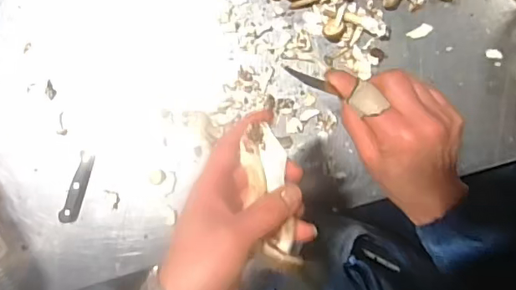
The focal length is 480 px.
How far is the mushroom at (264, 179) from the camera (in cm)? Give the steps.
Edges: (262, 122), (281, 267)
Actual span: about 10.5 cm
Span in pixels = sqrt((281 - 262)^2 + (267 - 122)^2) = 146 px
Depth = focal length * actual span / span in pixels = 480 * 10.5 / 146 = 34.5 cm
